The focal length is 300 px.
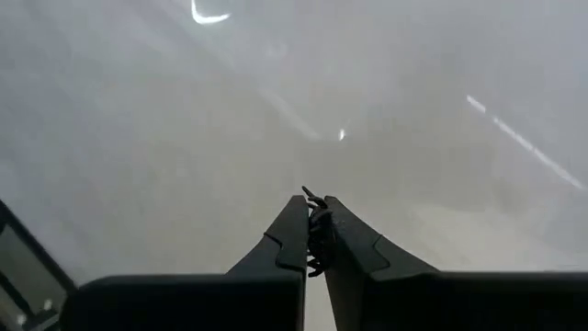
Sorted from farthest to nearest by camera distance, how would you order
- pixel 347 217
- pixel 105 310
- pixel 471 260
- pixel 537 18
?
pixel 471 260 > pixel 537 18 > pixel 347 217 > pixel 105 310

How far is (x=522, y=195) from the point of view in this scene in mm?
154

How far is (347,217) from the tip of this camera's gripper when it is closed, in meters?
0.022

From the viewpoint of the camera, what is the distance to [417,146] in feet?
0.548

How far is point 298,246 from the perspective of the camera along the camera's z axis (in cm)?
7.0

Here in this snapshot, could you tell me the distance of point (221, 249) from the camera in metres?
0.216

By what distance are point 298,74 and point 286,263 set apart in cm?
14.3

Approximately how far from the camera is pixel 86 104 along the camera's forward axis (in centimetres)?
24.0

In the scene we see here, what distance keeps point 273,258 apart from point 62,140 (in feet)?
0.892

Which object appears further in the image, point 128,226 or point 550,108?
point 128,226

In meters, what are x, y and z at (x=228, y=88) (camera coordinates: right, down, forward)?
(-0.041, -0.051, 0.199)

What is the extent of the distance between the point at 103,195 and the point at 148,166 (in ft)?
0.182

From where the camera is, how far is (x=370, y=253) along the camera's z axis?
68mm

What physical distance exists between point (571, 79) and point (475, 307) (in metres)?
0.164

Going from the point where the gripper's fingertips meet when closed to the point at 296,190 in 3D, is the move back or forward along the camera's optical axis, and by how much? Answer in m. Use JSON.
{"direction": "forward", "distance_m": 0.084}

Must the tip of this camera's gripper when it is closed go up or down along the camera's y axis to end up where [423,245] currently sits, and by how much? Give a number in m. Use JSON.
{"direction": "down", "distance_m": 0.027}

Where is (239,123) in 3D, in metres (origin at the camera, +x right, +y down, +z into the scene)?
(-0.034, -0.028, 0.200)

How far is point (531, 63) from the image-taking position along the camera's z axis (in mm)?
146

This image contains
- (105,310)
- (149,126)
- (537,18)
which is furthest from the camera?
(149,126)

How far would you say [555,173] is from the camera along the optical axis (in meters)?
0.149

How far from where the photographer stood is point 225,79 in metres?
0.199

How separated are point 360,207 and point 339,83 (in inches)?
2.94

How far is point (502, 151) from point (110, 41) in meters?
0.270

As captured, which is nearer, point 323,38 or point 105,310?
point 105,310

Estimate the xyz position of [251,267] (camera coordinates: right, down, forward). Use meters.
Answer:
(-0.008, 0.021, 0.061)

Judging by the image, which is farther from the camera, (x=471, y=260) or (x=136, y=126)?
(x=136, y=126)

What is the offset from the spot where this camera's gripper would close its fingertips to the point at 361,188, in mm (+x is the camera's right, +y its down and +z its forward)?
(32, -5, 71)
